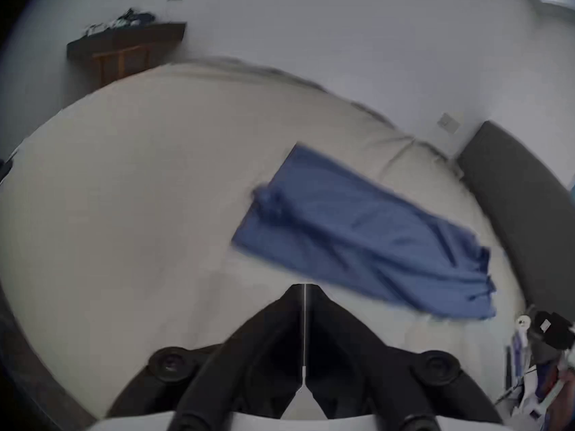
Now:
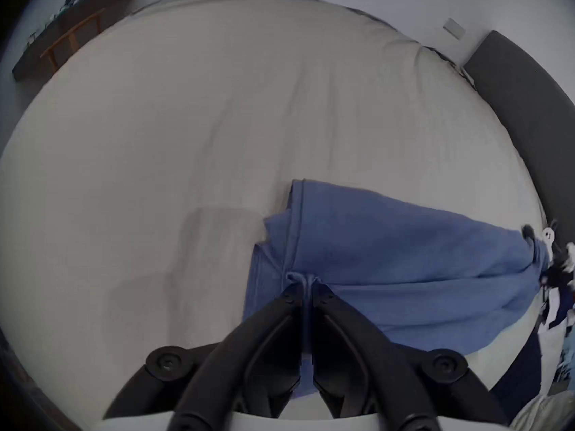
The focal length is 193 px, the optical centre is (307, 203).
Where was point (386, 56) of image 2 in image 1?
[356, 155]
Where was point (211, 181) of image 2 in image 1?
[175, 234]
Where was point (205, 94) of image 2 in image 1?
[191, 175]
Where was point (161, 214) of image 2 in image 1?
[144, 241]
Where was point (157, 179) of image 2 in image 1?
[148, 221]
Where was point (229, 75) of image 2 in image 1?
[212, 164]
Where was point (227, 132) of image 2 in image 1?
[194, 207]
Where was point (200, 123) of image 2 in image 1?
[182, 196]
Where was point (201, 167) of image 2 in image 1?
[173, 224]
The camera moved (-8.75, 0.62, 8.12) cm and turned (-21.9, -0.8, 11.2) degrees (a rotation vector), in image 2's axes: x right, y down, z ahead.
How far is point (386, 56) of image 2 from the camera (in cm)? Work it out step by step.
Match in image 1: (356, 155)
Lens distortion: too large to triangulate
Depth by eye ≈ 34.2 cm
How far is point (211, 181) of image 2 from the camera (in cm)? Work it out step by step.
Match in image 1: (175, 234)
Lens distortion: too large to triangulate
Depth by eye ≈ 12.4 cm
